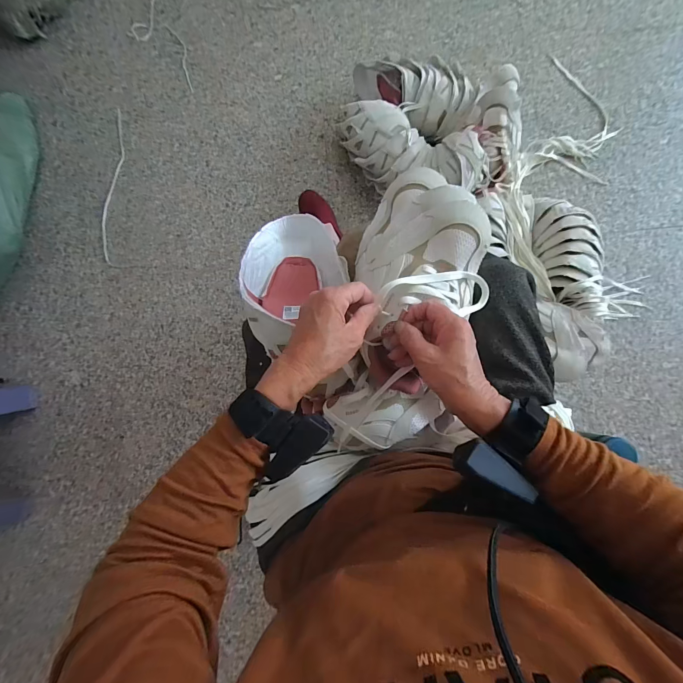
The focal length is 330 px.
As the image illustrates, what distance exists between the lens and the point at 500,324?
0.42m

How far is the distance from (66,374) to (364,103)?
1045 mm

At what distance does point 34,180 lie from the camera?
95.5 cm

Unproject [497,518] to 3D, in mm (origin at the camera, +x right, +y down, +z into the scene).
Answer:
(147, 167, 313)

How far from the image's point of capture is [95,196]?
969mm

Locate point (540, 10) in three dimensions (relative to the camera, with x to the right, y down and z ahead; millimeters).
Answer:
(574, -958, 961)

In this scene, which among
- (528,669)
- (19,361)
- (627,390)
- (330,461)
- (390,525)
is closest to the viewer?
(528,669)

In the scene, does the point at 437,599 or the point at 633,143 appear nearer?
the point at 437,599

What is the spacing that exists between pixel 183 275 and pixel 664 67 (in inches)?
56.65

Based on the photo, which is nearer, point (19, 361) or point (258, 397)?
point (258, 397)

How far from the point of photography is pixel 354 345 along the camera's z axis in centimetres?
32.9

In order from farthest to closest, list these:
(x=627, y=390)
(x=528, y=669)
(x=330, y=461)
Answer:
(x=627, y=390) → (x=330, y=461) → (x=528, y=669)

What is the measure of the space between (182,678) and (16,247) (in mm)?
1146

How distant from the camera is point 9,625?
861 mm

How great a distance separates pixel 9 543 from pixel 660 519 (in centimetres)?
135.6

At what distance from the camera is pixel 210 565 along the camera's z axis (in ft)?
0.95

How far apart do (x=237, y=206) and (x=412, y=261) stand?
28.93 inches

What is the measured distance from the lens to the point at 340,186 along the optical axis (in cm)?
94.2

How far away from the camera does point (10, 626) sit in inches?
34.03

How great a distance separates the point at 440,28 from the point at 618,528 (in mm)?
1287

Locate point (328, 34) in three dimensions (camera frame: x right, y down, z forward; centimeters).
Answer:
(-3.9, -92.1, 99.8)

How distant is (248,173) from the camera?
961 millimetres
